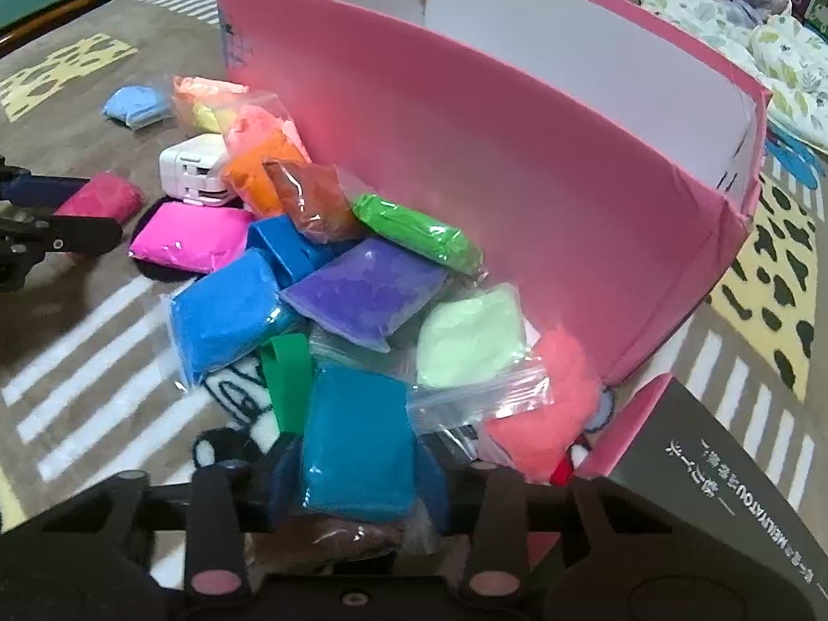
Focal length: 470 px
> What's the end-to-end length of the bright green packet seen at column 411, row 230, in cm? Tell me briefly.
Looks like 5.7 cm.
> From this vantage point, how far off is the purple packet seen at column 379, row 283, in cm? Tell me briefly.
17.7 cm.
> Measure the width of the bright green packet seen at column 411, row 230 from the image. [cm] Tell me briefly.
roughly 1.5 cm
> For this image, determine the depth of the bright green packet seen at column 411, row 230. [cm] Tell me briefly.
Around 17.7 cm.
